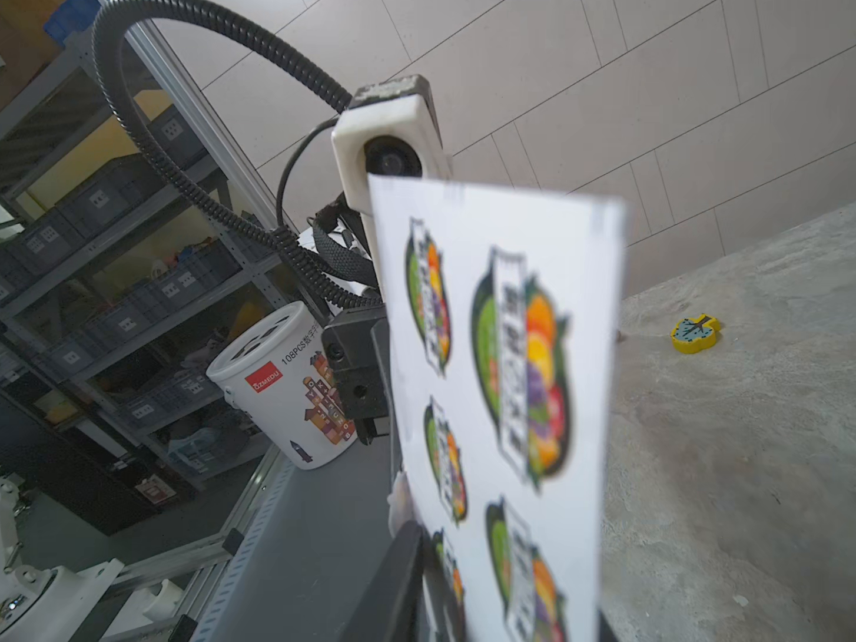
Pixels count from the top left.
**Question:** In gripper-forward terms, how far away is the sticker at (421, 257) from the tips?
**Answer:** 0.006 m in the pointing direction.

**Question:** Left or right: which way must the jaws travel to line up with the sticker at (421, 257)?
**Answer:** Going by the photo, left.

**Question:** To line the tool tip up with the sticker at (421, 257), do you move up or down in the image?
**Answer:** Up, in the camera frame.

